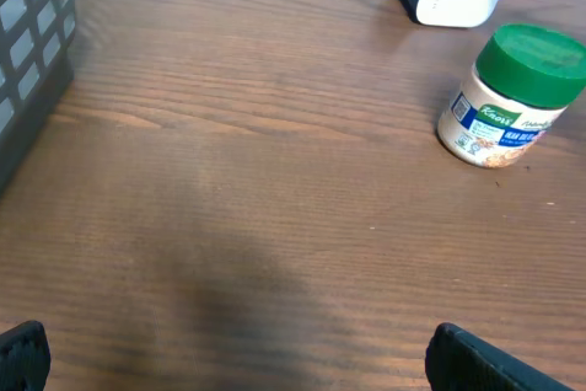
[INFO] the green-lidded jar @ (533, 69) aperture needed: 0.064 m
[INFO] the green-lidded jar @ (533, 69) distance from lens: 0.241 m
